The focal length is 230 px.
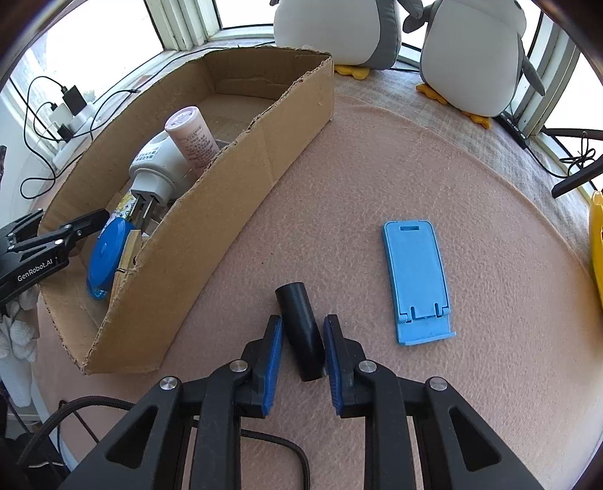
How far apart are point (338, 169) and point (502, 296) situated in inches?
6.15

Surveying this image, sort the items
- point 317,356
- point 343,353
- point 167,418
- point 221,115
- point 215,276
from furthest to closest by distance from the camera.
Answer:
point 221,115 → point 215,276 → point 317,356 → point 343,353 → point 167,418

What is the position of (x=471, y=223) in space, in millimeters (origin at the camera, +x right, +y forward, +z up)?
(128, 142, 29)

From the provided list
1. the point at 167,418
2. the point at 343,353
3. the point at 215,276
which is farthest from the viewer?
the point at 215,276

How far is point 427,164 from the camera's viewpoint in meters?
0.161

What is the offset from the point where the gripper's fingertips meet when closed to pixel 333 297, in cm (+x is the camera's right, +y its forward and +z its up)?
(1.7, 0.3, 1.6)

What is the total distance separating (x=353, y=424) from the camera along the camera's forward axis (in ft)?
0.349

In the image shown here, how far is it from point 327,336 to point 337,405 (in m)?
0.038

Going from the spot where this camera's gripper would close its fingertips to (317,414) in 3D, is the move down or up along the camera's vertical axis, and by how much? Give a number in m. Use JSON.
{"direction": "down", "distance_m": 0.049}

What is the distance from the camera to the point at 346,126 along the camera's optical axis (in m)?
0.179

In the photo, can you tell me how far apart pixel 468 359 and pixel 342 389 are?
0.102m

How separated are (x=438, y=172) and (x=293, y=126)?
4.78 inches

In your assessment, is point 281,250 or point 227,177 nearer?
point 227,177

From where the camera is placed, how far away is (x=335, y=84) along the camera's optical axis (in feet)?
0.694

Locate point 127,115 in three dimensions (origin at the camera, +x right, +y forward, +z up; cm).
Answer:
(-16.9, 14.2, 14.1)

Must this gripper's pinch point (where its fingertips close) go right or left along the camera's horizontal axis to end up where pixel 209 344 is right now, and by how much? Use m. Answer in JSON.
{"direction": "left", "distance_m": 0.058}

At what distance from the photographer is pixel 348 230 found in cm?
14.6

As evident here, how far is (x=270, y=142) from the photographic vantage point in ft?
0.387

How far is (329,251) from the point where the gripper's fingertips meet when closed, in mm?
47

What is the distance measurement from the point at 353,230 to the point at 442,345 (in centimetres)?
9.2

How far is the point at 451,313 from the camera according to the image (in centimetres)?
12.3

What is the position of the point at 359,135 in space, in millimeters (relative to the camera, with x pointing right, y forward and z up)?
(49, 175, 108)

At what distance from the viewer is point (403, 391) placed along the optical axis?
0.070 meters

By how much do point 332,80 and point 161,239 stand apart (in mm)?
162

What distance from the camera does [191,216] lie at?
9.3 cm

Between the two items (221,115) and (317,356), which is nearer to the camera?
(317,356)

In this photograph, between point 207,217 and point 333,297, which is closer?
point 207,217
